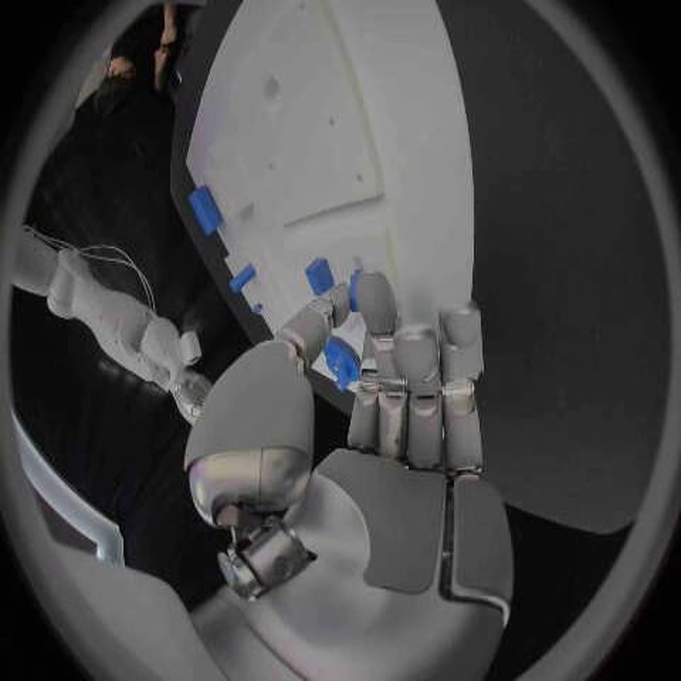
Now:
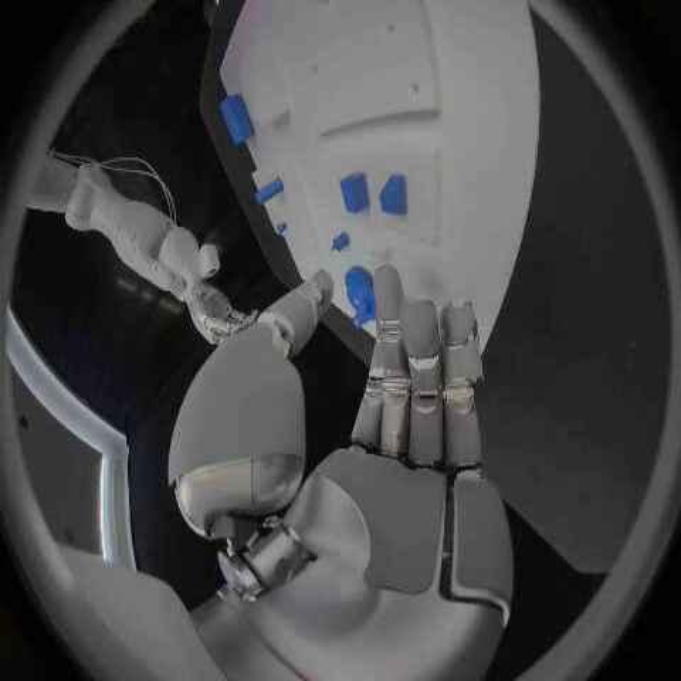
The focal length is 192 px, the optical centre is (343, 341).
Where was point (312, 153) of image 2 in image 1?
[279, 242]
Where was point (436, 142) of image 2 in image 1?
[383, 221]
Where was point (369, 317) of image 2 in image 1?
[349, 379]
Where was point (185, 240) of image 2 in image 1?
[165, 330]
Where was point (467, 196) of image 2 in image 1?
[417, 261]
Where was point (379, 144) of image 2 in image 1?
[335, 230]
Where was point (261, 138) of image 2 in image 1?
[231, 228]
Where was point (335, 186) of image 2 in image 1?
[302, 272]
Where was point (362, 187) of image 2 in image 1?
[325, 271]
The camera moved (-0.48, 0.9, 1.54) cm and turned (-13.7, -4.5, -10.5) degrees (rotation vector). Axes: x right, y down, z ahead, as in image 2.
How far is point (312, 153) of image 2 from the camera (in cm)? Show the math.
In image 1: (279, 242)
Lens distortion: too large to triangulate
Estimated depth ≈ 15.5 cm
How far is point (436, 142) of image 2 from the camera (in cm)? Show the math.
In image 1: (383, 221)
Lens distortion: too large to triangulate
Estimated depth ≈ 7.8 cm
